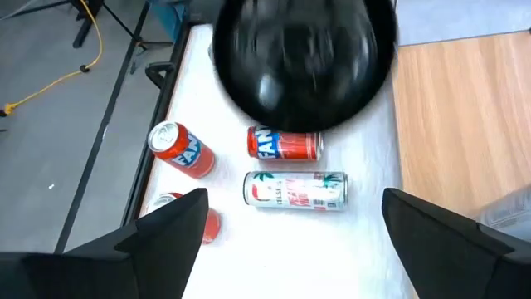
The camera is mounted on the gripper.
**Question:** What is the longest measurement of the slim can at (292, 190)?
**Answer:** 15.5 cm.

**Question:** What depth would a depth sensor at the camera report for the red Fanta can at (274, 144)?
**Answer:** 43.0 cm.

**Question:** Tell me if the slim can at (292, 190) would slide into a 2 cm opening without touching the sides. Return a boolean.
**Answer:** False

